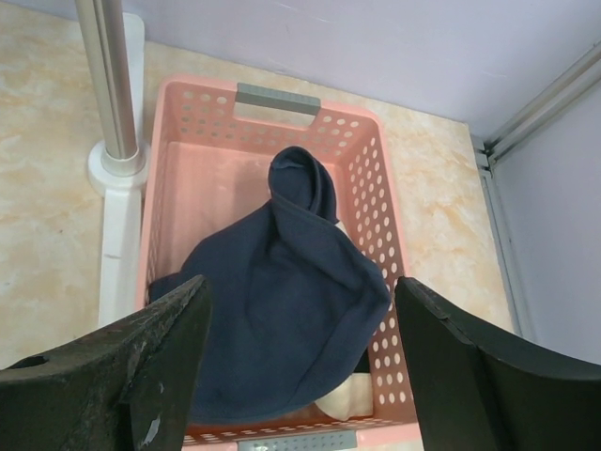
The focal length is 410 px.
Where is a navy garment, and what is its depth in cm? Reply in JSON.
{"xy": [298, 287], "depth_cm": 31.0}
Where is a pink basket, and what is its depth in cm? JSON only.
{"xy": [215, 149], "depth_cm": 42.1}
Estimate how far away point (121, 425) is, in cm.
7.8
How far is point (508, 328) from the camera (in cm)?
45.9
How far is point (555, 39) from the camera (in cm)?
46.8
